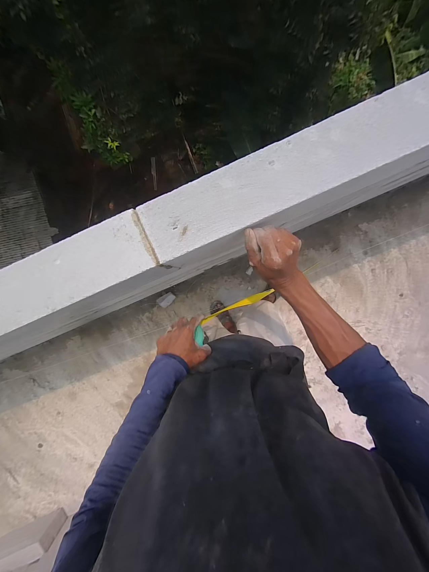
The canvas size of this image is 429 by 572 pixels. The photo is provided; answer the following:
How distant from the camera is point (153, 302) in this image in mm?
1446

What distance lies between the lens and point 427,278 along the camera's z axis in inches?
55.21

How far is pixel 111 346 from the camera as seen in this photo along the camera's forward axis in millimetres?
1484

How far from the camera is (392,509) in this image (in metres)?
0.160

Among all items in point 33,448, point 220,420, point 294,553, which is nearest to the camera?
point 294,553

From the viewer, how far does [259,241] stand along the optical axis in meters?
0.345

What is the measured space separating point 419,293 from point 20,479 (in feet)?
10.097

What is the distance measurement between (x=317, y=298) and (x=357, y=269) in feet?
4.153

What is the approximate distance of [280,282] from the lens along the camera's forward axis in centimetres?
38.7

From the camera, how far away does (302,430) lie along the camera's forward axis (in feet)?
0.836

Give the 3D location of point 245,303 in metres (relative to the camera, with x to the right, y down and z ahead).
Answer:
(0.083, 0.046, 0.578)

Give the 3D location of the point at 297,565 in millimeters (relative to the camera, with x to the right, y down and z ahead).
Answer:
(49, 164, 128)

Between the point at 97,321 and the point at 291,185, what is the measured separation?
147.3 centimetres

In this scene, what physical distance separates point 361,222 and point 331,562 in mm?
1609

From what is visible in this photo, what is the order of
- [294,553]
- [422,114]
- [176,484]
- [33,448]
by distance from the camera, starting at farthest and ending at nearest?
[33,448]
[422,114]
[176,484]
[294,553]

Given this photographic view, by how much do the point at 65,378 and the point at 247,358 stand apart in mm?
1609

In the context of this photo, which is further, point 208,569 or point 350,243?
point 350,243

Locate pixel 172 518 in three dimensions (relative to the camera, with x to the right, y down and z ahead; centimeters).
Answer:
(-3.4, 18.7, 17.6)

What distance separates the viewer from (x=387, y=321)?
1412 mm

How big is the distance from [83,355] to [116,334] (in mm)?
293

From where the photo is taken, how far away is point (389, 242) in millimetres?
1387

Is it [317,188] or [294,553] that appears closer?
[294,553]
